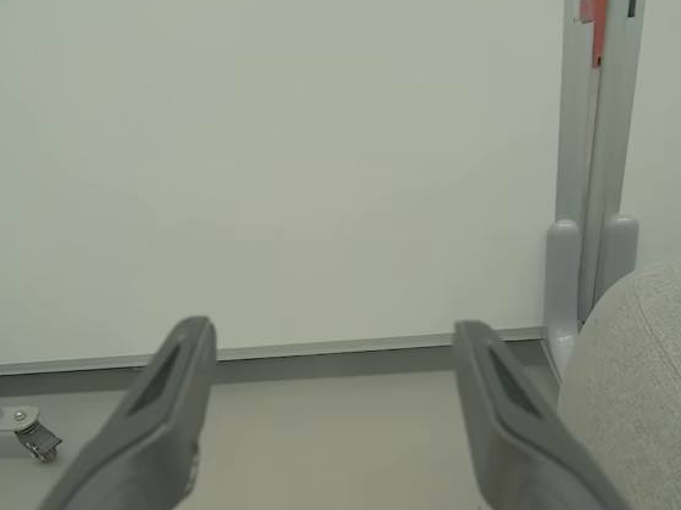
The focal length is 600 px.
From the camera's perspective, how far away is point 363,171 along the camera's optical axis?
73.6 centimetres

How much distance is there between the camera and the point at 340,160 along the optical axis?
0.732 m

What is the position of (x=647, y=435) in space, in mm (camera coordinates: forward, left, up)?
(344, -177, -104)

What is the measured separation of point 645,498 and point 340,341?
1.814ft

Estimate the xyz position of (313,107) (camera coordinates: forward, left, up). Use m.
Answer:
(0.705, 0.031, 0.171)

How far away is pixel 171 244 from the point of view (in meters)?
0.794

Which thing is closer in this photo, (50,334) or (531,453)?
(531,453)

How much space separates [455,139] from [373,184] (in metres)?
0.110

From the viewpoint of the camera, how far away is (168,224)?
78.1 centimetres

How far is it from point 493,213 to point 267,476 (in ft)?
1.429

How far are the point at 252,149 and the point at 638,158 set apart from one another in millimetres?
456

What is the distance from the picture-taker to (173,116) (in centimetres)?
71.6

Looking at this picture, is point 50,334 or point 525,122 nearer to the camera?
point 525,122

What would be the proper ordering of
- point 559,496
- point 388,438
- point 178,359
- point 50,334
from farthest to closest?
point 50,334 > point 388,438 > point 178,359 > point 559,496

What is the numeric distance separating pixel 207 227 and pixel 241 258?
0.062 metres

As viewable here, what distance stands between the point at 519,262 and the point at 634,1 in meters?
0.316

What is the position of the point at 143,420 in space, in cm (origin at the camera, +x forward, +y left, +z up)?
(8.3, 2.8, -2.4)

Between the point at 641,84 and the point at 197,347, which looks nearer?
the point at 197,347

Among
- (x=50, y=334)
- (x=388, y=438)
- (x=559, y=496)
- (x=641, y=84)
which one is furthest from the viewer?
(x=50, y=334)

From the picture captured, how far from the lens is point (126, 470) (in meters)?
0.075

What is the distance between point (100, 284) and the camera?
828 millimetres

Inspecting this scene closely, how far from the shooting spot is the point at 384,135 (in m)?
0.716

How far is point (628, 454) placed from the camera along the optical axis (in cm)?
35.3
